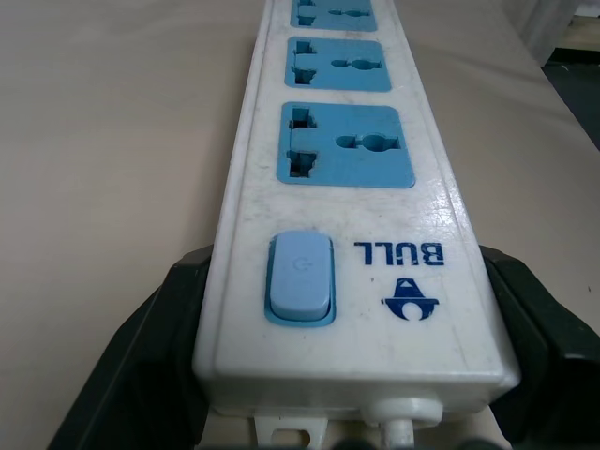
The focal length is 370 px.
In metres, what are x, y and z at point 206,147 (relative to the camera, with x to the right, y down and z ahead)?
(-0.035, -0.029, 0.137)

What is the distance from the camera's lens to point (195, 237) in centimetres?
11.2

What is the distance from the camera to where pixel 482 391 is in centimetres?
6.4

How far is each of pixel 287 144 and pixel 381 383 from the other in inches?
2.42

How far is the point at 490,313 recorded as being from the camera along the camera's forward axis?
6.8cm

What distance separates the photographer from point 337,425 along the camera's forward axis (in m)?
0.08

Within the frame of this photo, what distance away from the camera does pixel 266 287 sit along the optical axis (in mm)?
70

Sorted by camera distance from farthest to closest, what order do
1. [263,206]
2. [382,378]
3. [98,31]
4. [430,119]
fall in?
[98,31]
[430,119]
[263,206]
[382,378]

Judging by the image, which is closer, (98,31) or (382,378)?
(382,378)

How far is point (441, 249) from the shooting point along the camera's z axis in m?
0.08

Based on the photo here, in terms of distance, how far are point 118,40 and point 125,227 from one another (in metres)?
0.12

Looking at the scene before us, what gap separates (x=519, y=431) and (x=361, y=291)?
0.04 meters

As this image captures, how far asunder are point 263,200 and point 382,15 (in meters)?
0.12

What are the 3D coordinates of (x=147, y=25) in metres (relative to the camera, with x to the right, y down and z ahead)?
(-0.079, -0.104, 0.189)

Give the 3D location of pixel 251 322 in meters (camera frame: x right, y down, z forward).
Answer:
(-0.009, 0.017, 0.065)

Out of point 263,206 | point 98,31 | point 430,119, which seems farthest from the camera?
point 98,31

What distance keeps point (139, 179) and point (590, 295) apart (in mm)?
149

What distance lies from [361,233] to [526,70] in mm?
194

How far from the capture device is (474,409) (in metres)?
0.07

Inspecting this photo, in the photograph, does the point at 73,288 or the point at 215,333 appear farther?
the point at 73,288

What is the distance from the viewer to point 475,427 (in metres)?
0.08

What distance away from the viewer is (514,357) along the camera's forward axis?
6.4 centimetres

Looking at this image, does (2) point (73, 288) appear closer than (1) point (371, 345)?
No
